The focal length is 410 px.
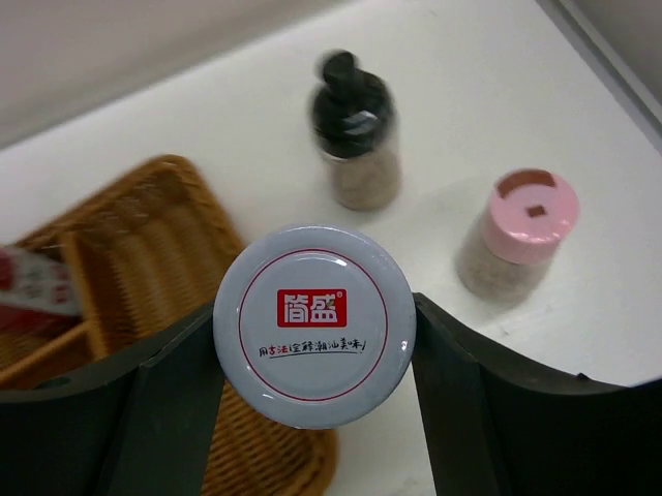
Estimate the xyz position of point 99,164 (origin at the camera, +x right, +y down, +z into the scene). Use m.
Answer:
(-0.255, -0.095, 0.441)

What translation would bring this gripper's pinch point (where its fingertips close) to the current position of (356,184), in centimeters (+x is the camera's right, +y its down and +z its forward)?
(2.4, -7.2, 17.3)

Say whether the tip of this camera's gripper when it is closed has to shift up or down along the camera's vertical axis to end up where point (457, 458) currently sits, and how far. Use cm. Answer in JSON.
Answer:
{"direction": "down", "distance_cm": 2.6}

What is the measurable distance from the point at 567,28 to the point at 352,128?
290mm

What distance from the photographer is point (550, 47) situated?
38.6 cm

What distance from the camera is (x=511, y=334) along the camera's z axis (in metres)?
0.303

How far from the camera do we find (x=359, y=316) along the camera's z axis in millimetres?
116

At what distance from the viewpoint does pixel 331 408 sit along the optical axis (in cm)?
11.2

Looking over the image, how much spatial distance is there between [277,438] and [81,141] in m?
0.397

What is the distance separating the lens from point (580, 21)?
15.63 inches

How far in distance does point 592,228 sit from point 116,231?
0.410 m

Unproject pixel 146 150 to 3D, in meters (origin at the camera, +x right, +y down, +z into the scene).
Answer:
(-0.201, -0.109, 0.436)

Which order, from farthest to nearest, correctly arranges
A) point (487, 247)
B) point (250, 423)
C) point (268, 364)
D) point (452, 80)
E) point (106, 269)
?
point (452, 80) > point (106, 269) > point (250, 423) > point (487, 247) > point (268, 364)

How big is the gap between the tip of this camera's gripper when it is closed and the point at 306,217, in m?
0.227

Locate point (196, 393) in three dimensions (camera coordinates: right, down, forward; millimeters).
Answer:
(-37, 38, 108)

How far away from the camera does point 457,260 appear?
1.080 ft

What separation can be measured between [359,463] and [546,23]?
43.8cm

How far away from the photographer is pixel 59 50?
0.429 m

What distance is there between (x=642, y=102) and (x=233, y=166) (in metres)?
0.378

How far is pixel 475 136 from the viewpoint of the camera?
0.366 meters

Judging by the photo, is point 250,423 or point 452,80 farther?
point 452,80

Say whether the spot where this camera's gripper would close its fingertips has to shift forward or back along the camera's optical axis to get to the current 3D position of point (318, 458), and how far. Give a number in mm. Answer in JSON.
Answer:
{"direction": "forward", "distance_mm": 91}

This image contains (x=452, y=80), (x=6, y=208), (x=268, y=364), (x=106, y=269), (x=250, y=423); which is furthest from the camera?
(x=6, y=208)

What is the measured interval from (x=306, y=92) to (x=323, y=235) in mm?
342

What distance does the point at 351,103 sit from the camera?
0.260 meters

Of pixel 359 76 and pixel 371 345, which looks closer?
pixel 371 345

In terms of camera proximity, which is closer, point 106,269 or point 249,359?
point 249,359
